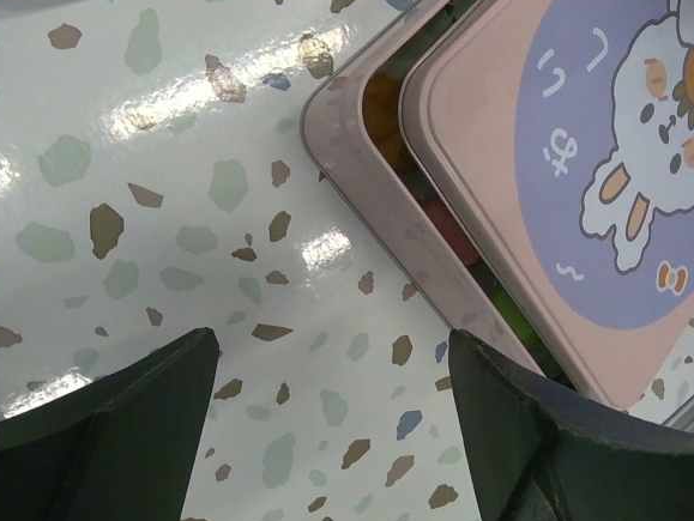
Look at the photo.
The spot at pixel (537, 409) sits 3.3 in from the camera.
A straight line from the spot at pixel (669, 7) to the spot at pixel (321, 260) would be 7.0 in long.
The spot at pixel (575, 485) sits 2.6 in from the camera.
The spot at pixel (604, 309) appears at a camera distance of 7.7 in.
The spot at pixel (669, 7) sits 7.3 in from the camera.
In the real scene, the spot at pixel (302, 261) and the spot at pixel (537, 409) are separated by 5.5 in, point to point.
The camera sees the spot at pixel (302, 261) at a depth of 8.2 in.
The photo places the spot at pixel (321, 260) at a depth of 8.4 in.
